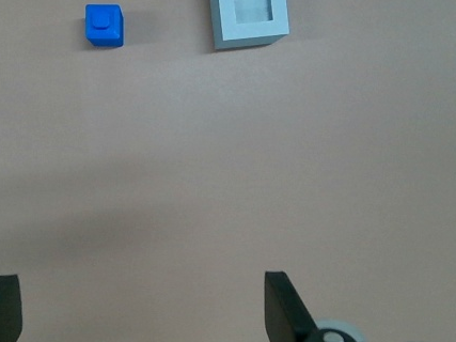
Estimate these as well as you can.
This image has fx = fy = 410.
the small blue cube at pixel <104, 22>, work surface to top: 2.6 inches
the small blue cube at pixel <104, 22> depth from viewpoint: 21.6 inches
